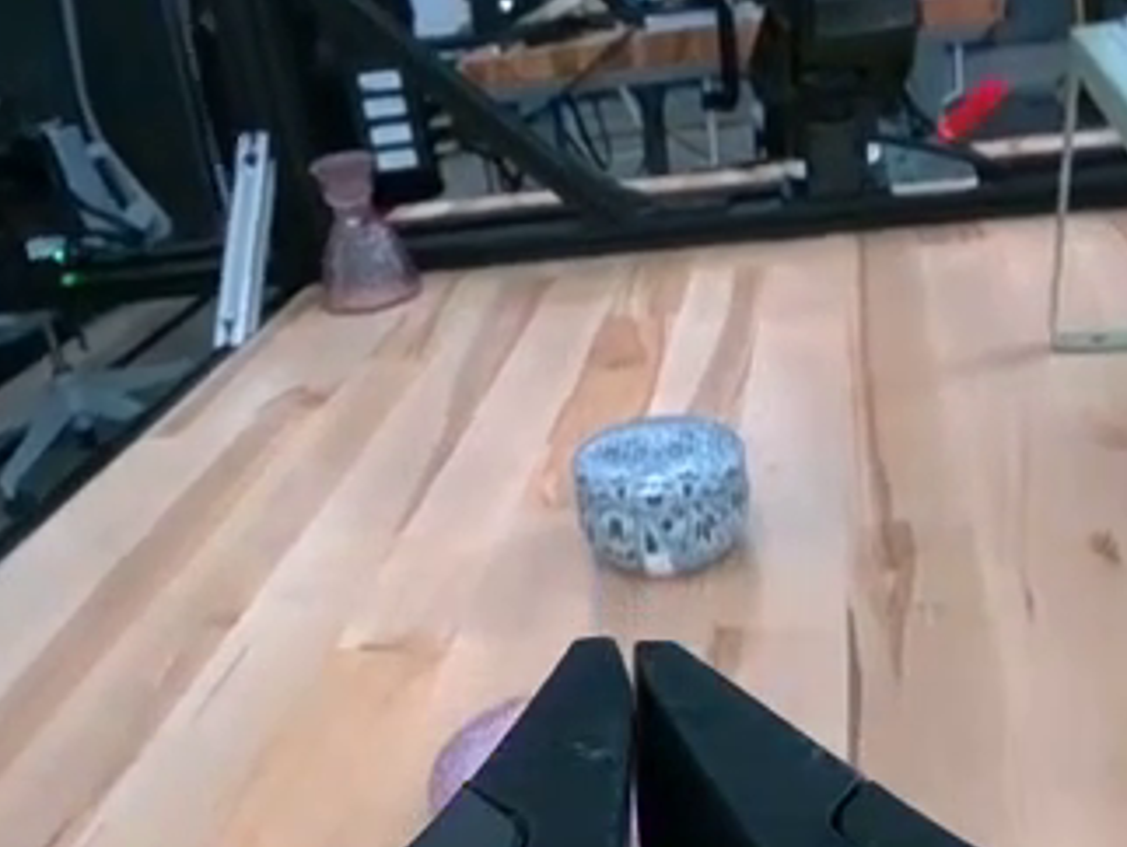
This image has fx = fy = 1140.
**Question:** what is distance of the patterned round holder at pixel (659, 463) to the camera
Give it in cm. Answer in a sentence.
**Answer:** Along the camera's viewing axis, the patterned round holder at pixel (659, 463) is 39.1 centimetres out.

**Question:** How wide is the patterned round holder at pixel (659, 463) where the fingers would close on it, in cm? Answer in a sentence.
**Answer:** The patterned round holder at pixel (659, 463) is roughly 5.8 centimetres across.

